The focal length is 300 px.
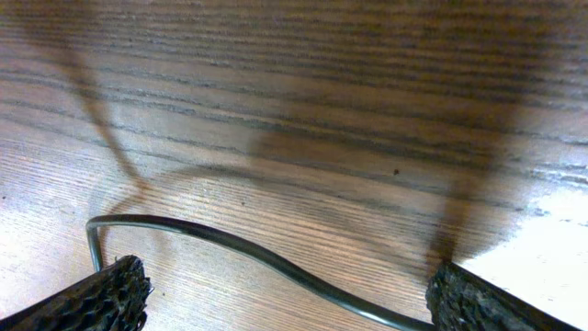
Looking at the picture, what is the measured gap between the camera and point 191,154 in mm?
111

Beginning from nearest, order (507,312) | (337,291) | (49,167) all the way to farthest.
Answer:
1. (507,312)
2. (337,291)
3. (49,167)

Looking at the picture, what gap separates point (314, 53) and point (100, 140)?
10.1 centimetres

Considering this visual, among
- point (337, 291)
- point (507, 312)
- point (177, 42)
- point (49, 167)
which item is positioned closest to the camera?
point (507, 312)

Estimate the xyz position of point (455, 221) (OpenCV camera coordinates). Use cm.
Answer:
(4.8, 1.7, 8.7)

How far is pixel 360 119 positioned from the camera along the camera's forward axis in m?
0.08

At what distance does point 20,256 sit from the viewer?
8.53 inches

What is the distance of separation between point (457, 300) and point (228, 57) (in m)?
0.10

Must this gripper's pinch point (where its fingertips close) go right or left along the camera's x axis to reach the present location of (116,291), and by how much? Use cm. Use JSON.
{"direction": "left", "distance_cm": 4.7}

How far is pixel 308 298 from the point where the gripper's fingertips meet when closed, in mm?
39

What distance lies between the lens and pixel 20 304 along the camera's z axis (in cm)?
27.0

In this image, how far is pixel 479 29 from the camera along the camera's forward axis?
65 mm

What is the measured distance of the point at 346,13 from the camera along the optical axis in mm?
72

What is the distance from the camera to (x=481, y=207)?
0.08 meters

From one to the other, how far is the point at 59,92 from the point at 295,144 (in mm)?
103

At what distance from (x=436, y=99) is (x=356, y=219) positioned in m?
0.04

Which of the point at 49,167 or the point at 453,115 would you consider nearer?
the point at 453,115

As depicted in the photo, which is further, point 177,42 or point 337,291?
point 337,291

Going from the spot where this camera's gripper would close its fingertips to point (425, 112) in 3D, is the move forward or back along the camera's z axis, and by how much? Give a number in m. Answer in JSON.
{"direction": "back", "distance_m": 0.019}

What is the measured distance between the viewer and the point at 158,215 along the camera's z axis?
135 millimetres

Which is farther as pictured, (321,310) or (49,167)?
(49,167)

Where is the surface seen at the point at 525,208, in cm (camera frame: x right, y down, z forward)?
(6.2, 1.2, 7.8)

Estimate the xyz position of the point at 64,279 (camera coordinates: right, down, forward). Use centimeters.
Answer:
(-16.0, 8.2, 20.9)

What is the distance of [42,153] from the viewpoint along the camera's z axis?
0.14 metres

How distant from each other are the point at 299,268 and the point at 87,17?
117 mm

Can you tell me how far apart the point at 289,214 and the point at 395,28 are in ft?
0.22

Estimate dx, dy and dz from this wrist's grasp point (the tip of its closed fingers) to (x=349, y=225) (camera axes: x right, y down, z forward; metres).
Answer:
(0.020, -0.014, 0.006)
